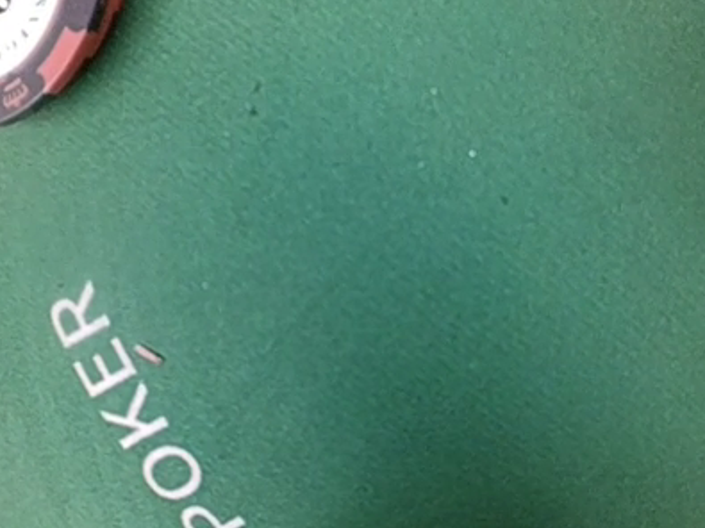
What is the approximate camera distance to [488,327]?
0.08 meters

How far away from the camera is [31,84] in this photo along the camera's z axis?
0.07 metres

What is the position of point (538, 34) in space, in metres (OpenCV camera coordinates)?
(0.024, -0.031, 0.075)

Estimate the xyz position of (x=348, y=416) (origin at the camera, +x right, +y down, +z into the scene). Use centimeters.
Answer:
(-0.1, 2.2, 8.5)

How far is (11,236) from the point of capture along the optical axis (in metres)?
0.09

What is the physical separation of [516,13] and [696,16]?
0.087ft

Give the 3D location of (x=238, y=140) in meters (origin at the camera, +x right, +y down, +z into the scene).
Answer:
(-0.016, -0.017, 0.082)

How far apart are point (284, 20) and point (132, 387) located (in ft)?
0.19

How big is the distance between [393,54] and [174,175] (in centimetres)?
3.5

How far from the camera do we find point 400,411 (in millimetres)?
84

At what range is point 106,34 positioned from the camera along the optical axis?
83 mm

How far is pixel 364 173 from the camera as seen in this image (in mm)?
81

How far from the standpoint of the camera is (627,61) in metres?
0.07

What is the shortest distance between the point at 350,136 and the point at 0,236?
6.1 centimetres

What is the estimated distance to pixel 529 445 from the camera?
0.08 meters

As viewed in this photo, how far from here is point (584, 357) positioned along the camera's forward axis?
80 millimetres

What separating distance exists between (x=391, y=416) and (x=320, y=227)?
0.094ft

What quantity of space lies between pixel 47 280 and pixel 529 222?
7.4 cm
